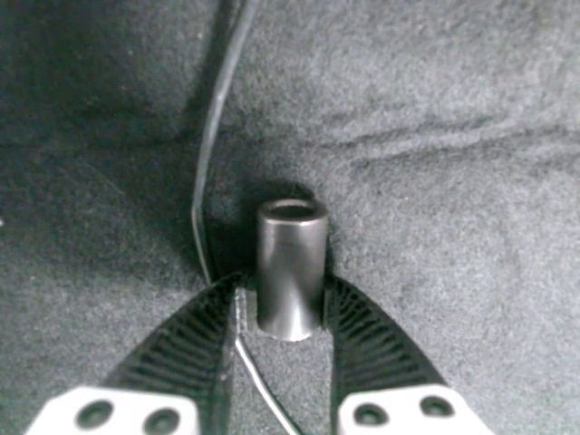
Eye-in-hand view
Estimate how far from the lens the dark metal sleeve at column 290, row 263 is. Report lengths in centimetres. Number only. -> 11.9
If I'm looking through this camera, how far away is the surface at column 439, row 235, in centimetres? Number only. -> 15.0
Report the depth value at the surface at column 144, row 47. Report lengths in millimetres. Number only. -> 130
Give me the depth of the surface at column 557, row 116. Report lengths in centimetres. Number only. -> 13.8
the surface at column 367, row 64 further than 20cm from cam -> no
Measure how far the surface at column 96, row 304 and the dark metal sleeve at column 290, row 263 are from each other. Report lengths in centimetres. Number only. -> 8.8
